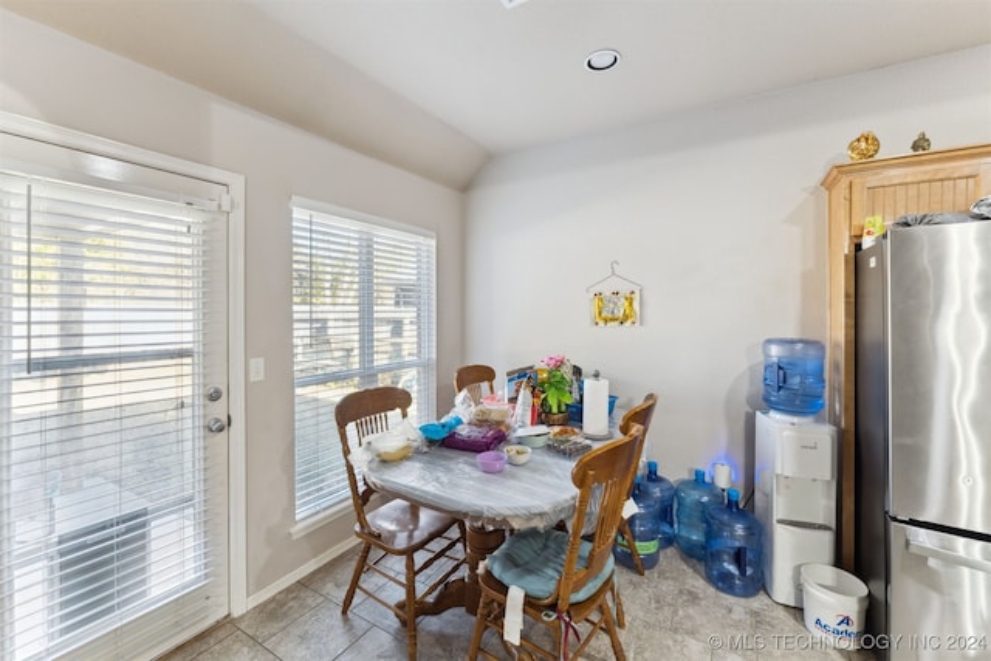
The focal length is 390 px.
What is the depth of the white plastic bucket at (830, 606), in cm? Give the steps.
Edge pixels: (834, 566), (834, 646)
Physical size ~ 35.5 cm
Size in pixels = 646 - 566 = 80 px
Depth = focal length * physical size / size in pixels = 390 * 35.5 / 80 = 173.1 cm
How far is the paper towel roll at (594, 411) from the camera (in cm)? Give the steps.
Edge pixels: (595, 377), (595, 438)
Physical size ~ 29.9 cm
Size in pixels = 438 - 377 = 61 px
Depth = focal length * physical size / size in pixels = 390 * 29.9 / 61 = 191.2 cm
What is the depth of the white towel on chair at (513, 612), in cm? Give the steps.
Edge pixels: (516, 585), (512, 645)
Physical size ~ 19.0 cm
Size in pixels = sqrt((516 - 512)**2 + (645 - 585)**2) = 60 px
Depth = focal length * physical size / size in pixels = 390 * 19.0 / 60 = 123.5 cm
